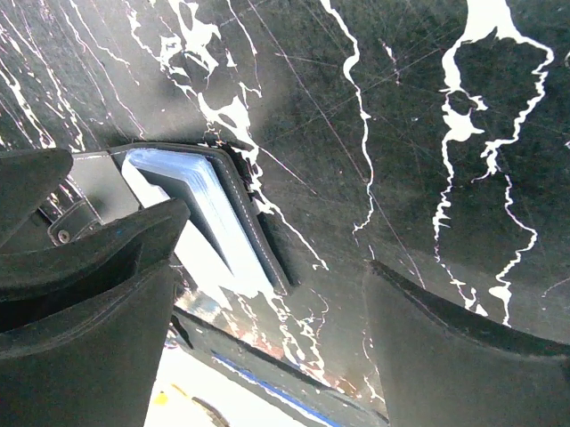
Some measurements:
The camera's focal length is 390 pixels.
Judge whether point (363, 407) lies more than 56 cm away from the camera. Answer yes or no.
No

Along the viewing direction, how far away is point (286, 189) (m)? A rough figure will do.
0.17

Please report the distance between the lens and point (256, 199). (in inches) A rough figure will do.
8

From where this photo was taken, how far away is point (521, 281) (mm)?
134

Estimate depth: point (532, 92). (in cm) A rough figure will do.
9

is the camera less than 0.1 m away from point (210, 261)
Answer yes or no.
No

